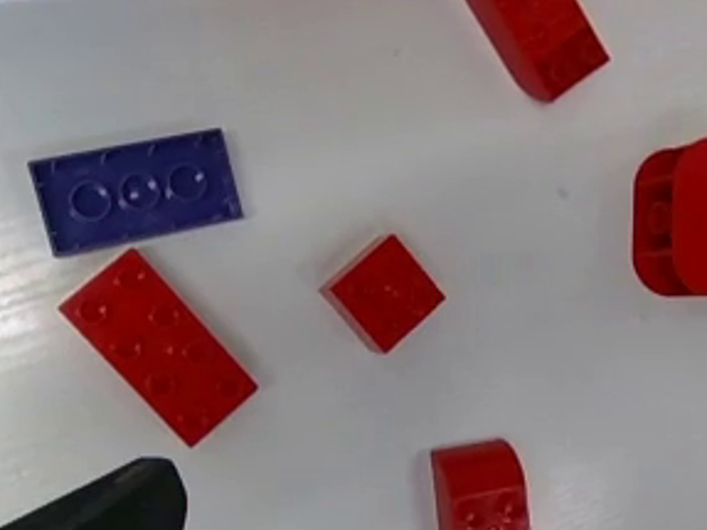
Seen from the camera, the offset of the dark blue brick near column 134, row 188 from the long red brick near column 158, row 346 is 0.010 m left, 0.053 m up and 0.004 m forward.
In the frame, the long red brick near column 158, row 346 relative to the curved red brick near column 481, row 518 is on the left.
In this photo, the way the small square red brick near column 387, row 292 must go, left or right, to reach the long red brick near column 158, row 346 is left.
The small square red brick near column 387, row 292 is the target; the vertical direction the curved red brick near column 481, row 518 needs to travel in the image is up.
